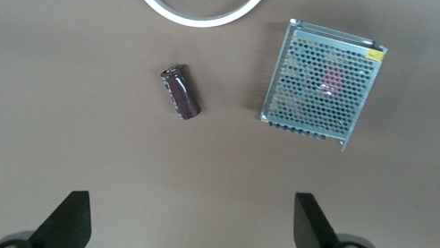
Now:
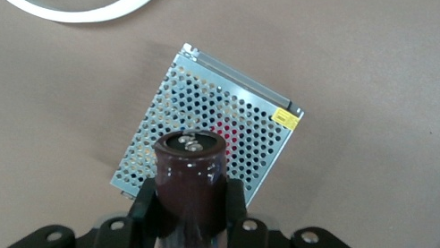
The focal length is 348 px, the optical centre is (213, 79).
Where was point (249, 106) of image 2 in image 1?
[347, 52]
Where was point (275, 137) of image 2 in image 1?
[369, 68]
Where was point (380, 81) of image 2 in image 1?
[438, 10]
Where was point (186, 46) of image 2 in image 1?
[292, 20]
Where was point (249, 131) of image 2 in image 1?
[350, 68]
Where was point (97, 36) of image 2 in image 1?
[231, 28]
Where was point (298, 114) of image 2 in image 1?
[382, 49]
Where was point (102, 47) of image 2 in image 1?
[236, 34]
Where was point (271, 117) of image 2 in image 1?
[364, 56]
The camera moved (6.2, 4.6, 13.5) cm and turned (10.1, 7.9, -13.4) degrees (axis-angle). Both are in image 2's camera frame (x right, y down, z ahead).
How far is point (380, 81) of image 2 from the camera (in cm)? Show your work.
Same point in image 1: (438, 10)
Lens distortion: small
With the camera's turn undone = (438, 10) rotated by (-10.1, -7.9, 13.4) degrees = (376, 119)
Parallax in y = 119 - 81 = 38 px
Pixels from centre = 119 - 79 = 40 px
Depth = (focal length * move down - pixels from centre * move ahead) / parallax = (348 * 4.6 - 40 * 13.5) / 38 = (1600.8 - 540) / 38 = 1060.8 / 38 = 27.9 cm
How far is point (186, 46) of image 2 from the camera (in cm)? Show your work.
Same point in image 1: (292, 20)
Lens distortion: small
With the camera's turn undone = (292, 20) rotated by (-10.1, -7.9, 13.4) degrees = (247, 96)
Parallax in x = 247 - 186 = 61 px
Pixels from centre = 247 - 213 = 34 px
Depth = (focal length * move right - pixels from centre * move ahead) / parallax = (348 * 6.2 - 34 * 13.5) / 61 = (2157.6 - 459) / 61 = 1698.6 / 61 = 27.8 cm
